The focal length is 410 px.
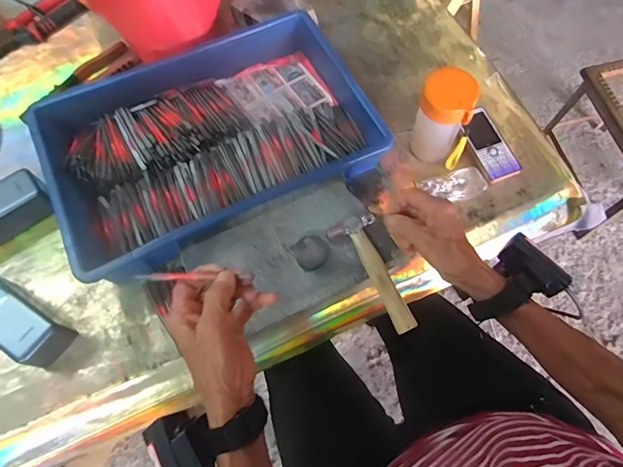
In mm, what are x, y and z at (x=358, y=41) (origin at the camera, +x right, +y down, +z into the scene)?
(82, -331, 710)

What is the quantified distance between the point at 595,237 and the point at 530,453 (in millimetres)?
1004

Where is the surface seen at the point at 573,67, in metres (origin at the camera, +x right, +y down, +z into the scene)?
(0.892, -0.563, 1.352)

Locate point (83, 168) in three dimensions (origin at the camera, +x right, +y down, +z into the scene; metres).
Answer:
(-0.304, -0.087, 0.577)

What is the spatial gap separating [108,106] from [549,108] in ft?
4.19

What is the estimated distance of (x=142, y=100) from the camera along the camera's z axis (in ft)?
2.09

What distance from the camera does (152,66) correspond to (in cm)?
62.7

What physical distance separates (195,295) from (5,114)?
53.6 cm

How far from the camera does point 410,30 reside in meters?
0.72

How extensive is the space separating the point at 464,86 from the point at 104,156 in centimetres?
49.0

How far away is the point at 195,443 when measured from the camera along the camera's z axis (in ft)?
1.05

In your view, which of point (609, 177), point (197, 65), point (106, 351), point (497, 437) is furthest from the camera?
point (609, 177)

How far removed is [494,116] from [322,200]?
333 mm

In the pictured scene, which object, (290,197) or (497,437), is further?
(290,197)

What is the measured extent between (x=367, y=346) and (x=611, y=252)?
72.6 centimetres

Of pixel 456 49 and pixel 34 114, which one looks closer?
pixel 34 114

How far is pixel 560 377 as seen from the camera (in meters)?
0.40

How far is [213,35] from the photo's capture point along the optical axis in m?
0.73

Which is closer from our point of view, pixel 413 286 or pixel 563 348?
pixel 563 348

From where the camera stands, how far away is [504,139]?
61.2cm

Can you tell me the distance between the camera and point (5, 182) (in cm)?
57.3

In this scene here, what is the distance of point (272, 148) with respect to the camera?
0.59 metres

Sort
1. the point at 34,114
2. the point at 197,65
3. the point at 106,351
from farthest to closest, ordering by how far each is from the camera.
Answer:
the point at 197,65 > the point at 34,114 > the point at 106,351
